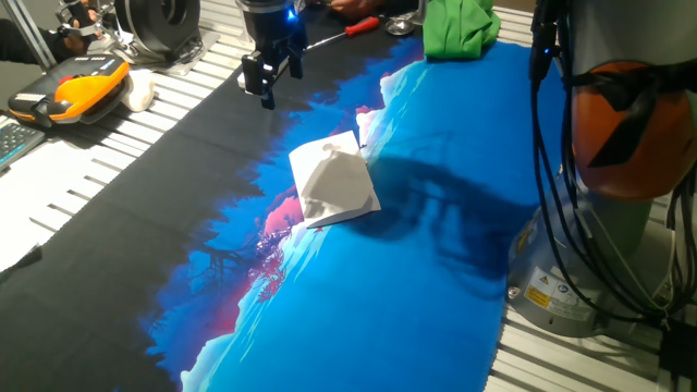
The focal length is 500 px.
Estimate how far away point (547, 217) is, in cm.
69.2
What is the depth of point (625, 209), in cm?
51.1
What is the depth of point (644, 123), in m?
0.463
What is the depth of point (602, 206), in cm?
52.6
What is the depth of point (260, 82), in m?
0.738
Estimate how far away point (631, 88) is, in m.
0.461
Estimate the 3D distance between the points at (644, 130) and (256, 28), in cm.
50.4
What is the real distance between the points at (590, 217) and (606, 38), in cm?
26.8
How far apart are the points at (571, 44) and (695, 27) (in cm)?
10.6
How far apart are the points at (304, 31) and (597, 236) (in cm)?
52.9
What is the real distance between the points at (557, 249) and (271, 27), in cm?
49.9
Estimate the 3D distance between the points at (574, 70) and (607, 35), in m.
0.049
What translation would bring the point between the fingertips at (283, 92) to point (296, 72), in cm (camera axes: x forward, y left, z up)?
1.5, -2.0, 3.6
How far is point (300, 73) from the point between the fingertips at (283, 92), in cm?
4.5
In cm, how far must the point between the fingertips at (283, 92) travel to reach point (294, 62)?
5.2
